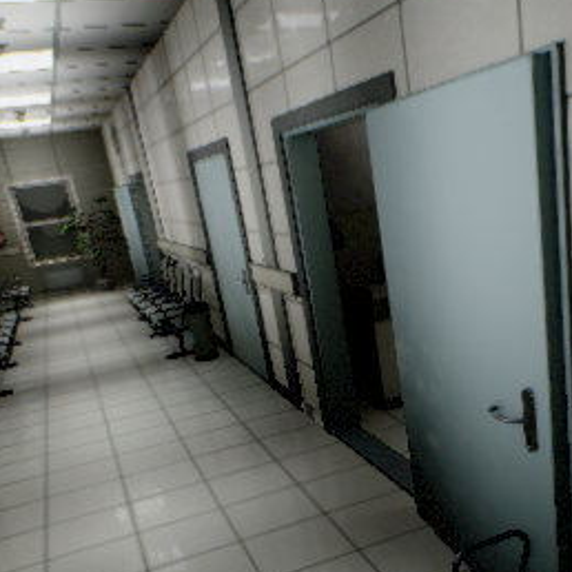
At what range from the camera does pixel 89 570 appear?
12.4 ft

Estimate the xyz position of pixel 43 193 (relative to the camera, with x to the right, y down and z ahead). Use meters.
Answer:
(-5.07, -1.74, 16.93)

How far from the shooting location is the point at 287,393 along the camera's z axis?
6197 millimetres

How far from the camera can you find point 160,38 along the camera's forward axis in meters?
8.15

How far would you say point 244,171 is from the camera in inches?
238

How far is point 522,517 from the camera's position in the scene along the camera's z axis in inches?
94.4

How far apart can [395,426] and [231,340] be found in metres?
3.35

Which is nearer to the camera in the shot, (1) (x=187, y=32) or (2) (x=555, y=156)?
(2) (x=555, y=156)

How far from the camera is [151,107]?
9.73 metres

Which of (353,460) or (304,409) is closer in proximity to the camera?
(353,460)

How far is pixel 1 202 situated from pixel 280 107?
13069mm

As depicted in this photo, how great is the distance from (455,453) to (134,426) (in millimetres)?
3901

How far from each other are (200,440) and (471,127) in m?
3.86

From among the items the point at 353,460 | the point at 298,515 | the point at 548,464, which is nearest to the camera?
the point at 548,464

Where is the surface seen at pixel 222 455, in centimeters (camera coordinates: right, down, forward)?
(-45, 126, 515)

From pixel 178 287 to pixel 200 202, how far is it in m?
2.62

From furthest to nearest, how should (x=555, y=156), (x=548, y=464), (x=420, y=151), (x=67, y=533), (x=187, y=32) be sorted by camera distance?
(x=187, y=32) → (x=67, y=533) → (x=420, y=151) → (x=548, y=464) → (x=555, y=156)

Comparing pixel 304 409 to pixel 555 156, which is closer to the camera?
pixel 555 156

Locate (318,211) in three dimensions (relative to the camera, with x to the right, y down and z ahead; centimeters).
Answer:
(25, -45, 494)

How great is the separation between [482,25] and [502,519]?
1.78 m

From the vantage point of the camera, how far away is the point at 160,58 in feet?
27.6

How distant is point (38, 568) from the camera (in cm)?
392

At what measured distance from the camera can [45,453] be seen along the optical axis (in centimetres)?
594
